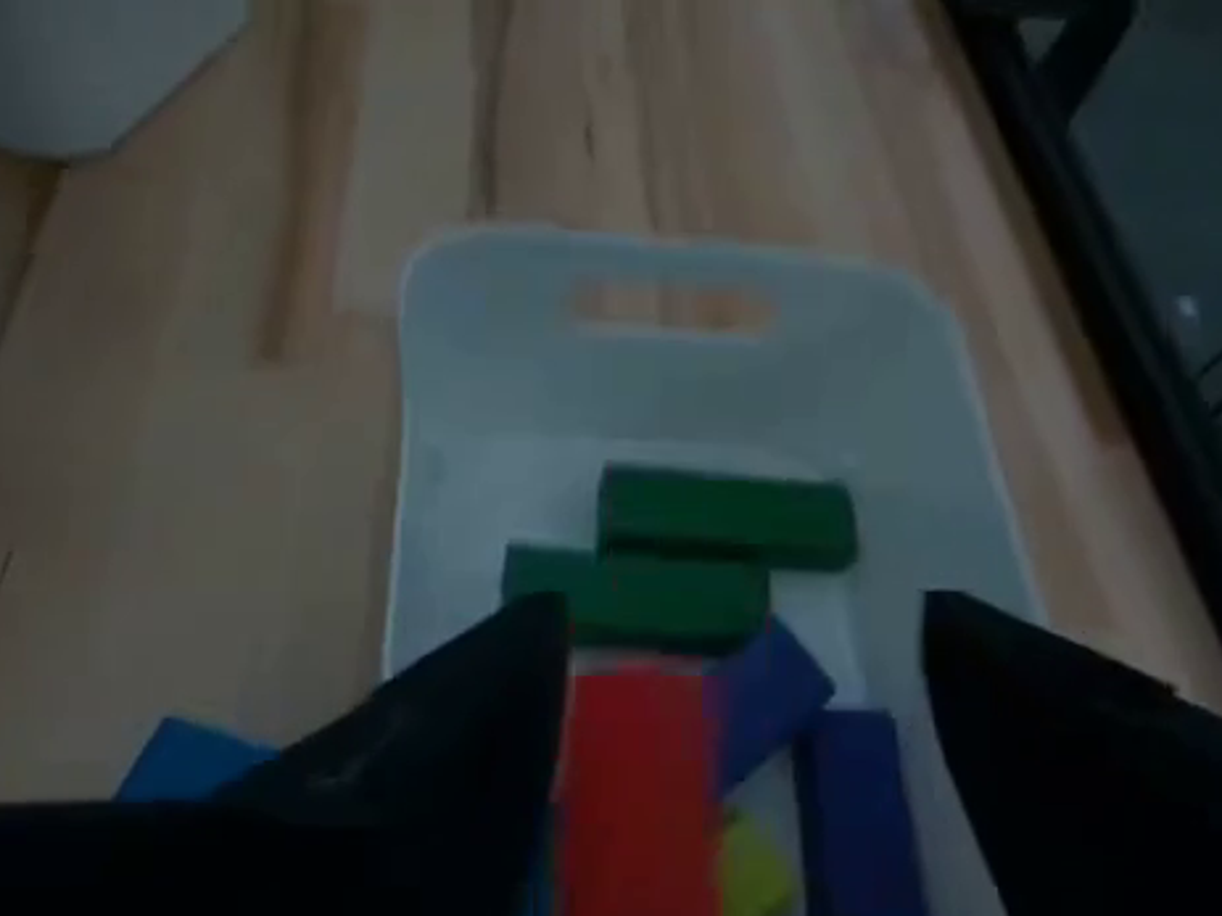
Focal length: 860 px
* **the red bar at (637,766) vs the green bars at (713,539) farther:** The green bars.
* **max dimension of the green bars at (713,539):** 7.6cm.
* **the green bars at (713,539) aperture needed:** 2.6cm.
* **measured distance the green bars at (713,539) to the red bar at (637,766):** 7.5cm.
